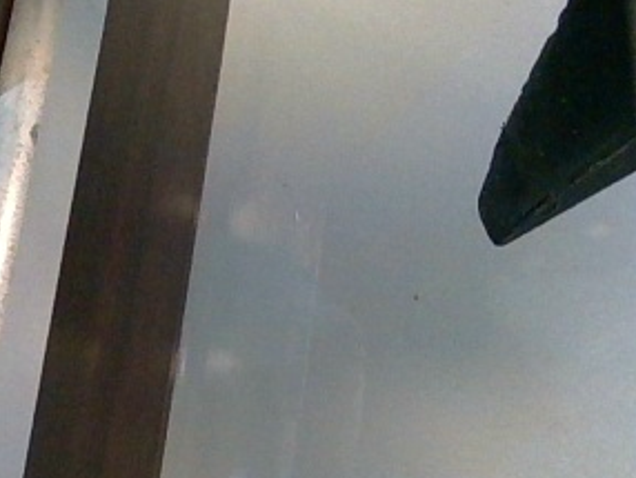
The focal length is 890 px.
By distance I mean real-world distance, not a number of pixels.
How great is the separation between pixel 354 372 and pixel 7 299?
0.174 m

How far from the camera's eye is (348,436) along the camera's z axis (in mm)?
255

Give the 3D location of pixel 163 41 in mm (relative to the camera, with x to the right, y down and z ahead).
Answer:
(-41, -52, 236)

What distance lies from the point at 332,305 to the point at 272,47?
9.1 cm

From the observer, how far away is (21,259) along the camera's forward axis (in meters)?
0.098

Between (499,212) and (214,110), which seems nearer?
(499,212)

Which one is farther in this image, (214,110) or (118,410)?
(214,110)

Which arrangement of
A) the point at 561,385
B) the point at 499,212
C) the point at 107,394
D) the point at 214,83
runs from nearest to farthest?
the point at 499,212 → the point at 107,394 → the point at 561,385 → the point at 214,83

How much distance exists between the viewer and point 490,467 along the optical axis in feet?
0.805

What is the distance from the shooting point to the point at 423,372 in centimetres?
25.7

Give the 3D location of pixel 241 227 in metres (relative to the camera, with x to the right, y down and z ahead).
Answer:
(-0.025, -0.003, 0.282)

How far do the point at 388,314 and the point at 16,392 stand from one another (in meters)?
0.176

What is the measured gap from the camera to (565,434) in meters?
0.245

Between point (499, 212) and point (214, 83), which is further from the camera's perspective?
point (214, 83)

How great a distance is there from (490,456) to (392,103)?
11.1 centimetres

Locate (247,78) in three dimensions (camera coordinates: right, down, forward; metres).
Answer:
(-0.024, -0.052, 0.300)

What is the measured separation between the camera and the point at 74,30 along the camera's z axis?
0.109 metres

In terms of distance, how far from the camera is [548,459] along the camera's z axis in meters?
0.243

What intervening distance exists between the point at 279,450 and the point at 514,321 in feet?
0.248

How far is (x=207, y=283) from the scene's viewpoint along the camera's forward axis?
278 millimetres

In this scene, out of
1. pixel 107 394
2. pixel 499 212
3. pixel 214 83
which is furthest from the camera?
pixel 214 83

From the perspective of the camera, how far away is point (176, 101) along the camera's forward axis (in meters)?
0.251

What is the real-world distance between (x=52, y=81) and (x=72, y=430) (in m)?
0.108
